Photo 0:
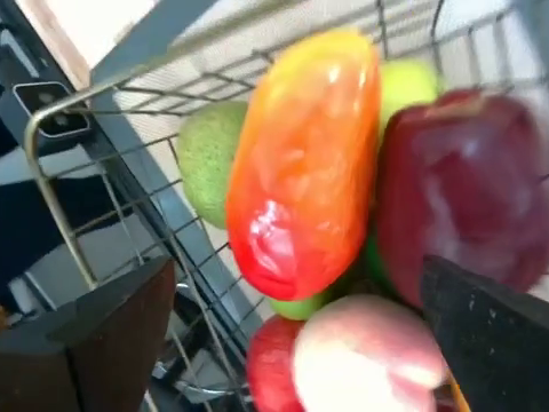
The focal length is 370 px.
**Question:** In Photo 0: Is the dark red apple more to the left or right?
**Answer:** right

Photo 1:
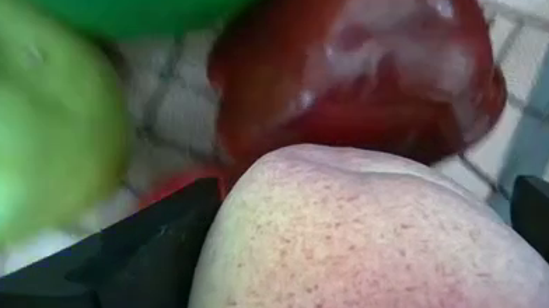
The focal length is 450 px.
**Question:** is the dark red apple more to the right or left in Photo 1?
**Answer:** right

